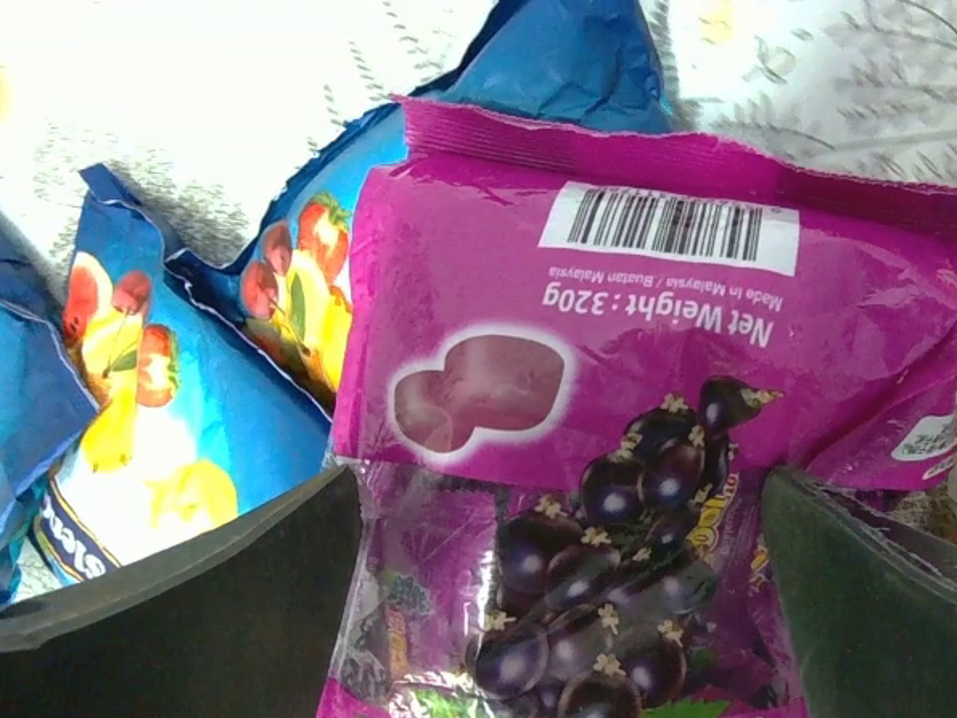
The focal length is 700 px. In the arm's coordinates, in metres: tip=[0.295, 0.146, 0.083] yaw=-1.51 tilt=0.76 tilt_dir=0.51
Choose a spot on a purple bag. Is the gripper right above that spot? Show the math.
Purple bag: at (668, 314)
Spot straight below the gripper: (559, 480)
Gap right in the picture: about 0.024 m
Gap up in the picture: about 0.037 m
Picture right, in the arm's axes = (cos(yaw), sin(yaw)) = (cos(-1.51), sin(-1.51)) = (0.061, -0.998)
Picture up, in the arm's axes = (-sin(yaw), cos(yaw)) = (0.998, 0.061)
Move = gap right * picture right + gap up * picture up = 0.024 * (0.061, -0.998) + 0.037 * (0.998, 0.061) = (0.038, -0.022) m
Goal = tip + move = (0.295, 0.146) + (0.038, -0.022) = (0.333, 0.124) m
Distance to move = sqrt(0.038^2 + (-0.022)^2) = 0.044 m
Lined up (within 0.02 m)? 0.044 >= 0.02, so no
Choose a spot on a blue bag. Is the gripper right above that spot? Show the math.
Blue bag: at (203, 441)
Spot straight below the gripper: (559, 480)
Gap right in the picture: about -0.142 m
Gap up in the picture: about -0.012 m (as if seen from straight overhead; perspective puts the point's pixel above the landing spot)
Picture right, in the arm's axes = (cos(yaw), sin(yaw)) = (cos(-1.51), sin(-1.51)) = (0.061, -0.998)
Picture up, in the arm's axes = (-sin(yaw), cos(yaw)) = (0.998, 0.061)
Move = gap right * picture right + gap up * picture up = -0.142 * (0.061, -0.998) + (-0.012) * (0.998, 0.061) = (-0.021, 0.141) m
Goal = tip + move = (0.295, 0.146) + (-0.021, 0.141) = (0.274, 0.287) m
Distance to move = sqrt((-0.021)^2 + 0.141^2) = 0.143 m
Lined up (within 0.02 m)? 0.143 >= 0.02, so no
